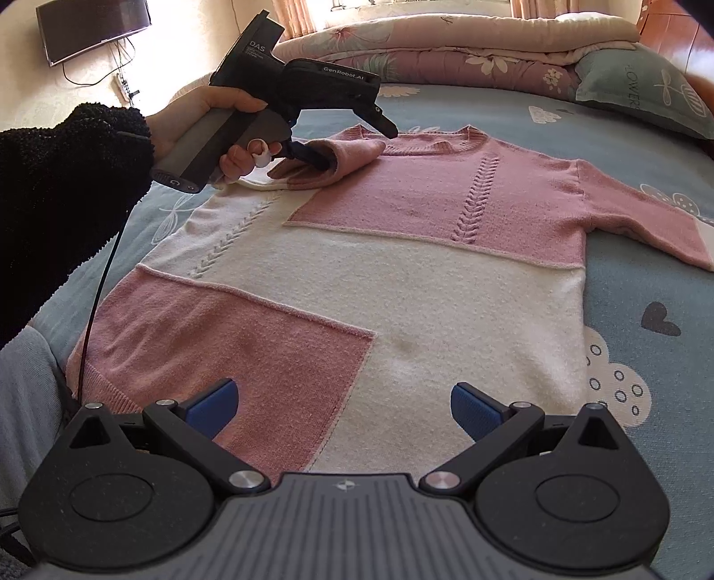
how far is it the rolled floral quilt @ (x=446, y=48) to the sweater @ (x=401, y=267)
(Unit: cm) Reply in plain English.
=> Around 86.4 centimeters.
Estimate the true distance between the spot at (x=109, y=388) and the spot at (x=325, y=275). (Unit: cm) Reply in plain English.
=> ~21.1 centimeters
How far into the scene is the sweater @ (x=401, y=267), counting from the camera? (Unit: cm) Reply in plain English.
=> The camera is 25.4 centimeters from the sweater @ (x=401, y=267).
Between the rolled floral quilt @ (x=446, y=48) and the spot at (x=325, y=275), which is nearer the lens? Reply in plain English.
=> The spot at (x=325, y=275), it seems.
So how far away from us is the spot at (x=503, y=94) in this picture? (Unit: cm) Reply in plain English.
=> Looks like 63.1 centimeters.
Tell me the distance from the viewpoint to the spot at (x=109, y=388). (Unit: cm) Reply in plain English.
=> Maybe 22.3 centimeters.
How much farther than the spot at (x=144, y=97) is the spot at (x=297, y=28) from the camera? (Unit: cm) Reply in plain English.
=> Around 43.4 centimeters, I think.
